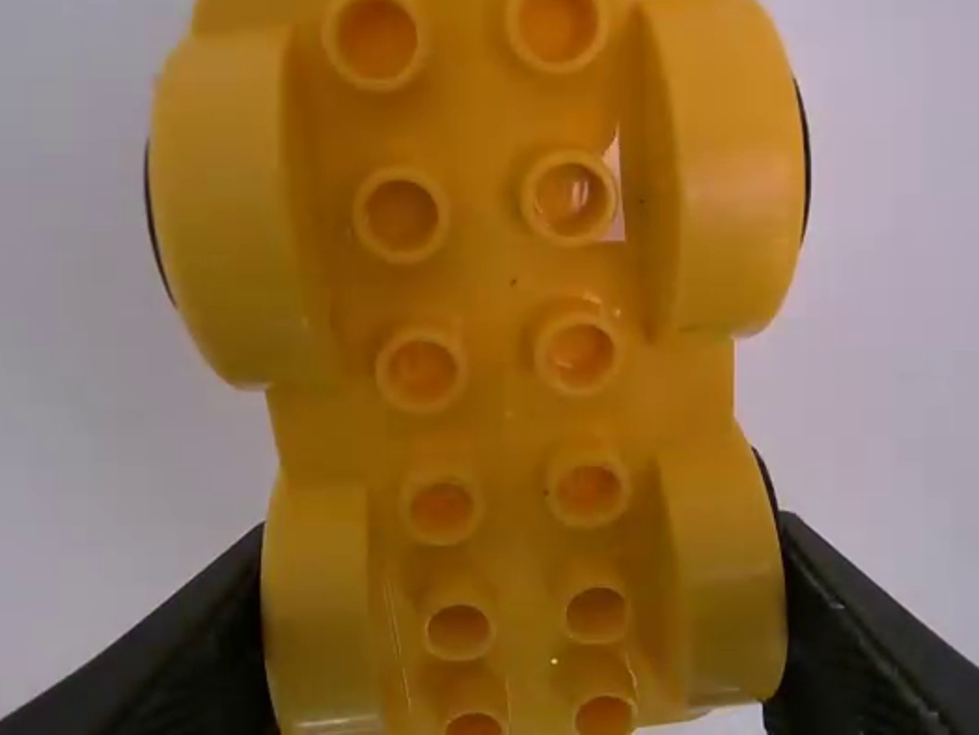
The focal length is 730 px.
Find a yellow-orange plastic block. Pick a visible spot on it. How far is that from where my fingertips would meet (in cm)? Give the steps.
Where the fingertips would meet: pixel (525, 558), depth ≈ 9.5 cm
Yellow-orange plastic block: pixel (519, 534), depth ≈ 8.2 cm
Ahead = object depth − fingertip depth = 8.2 − 9.5 = -1.3 cm
Right of the fingertips ≈ -0.1 cm
Down from the fingertips ≈ -0.8 cm
Straight-line distance = √(ahead² + right² + down²) = √((-1.3)² + (-0.1)² + (-0.8)²) = 1.5 cm
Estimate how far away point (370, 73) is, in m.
0.067
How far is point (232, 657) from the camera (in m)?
0.073
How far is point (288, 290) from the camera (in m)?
0.064
